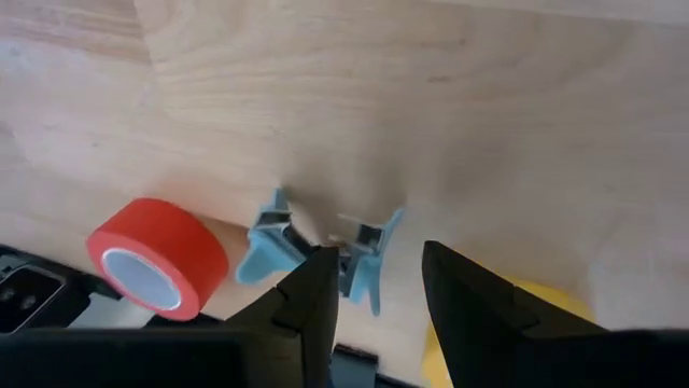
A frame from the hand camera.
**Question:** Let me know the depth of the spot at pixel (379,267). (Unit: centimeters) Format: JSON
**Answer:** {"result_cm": 12.7}

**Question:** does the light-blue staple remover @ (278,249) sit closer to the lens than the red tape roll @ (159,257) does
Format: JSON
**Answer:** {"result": true}

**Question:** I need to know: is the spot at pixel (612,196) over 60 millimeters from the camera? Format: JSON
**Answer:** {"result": true}

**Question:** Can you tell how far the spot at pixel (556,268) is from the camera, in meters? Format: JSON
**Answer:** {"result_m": 0.120}

